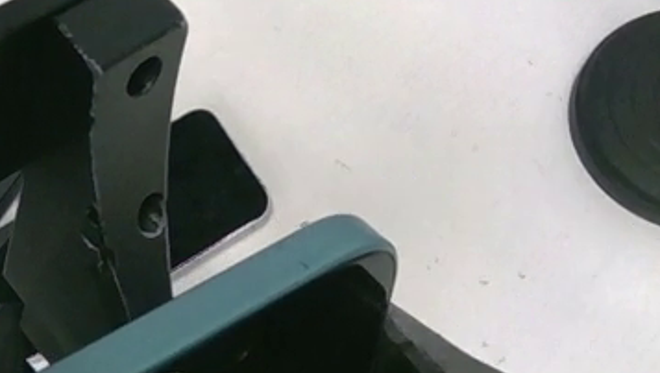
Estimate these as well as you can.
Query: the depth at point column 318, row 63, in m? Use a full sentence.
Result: The camera is separated from point column 318, row 63 by 0.420 metres.
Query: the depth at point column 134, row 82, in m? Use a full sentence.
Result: The camera is separated from point column 134, row 82 by 0.129 metres.
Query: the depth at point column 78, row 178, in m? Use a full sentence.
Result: The camera is separated from point column 78, row 178 by 0.135 metres.
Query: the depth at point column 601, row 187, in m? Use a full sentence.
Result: The camera is separated from point column 601, row 187 by 0.392 metres.
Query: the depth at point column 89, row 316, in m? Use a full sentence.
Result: The camera is separated from point column 89, row 316 by 0.161 metres.
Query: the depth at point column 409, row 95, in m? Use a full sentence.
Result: The camera is separated from point column 409, row 95 by 0.413 metres.
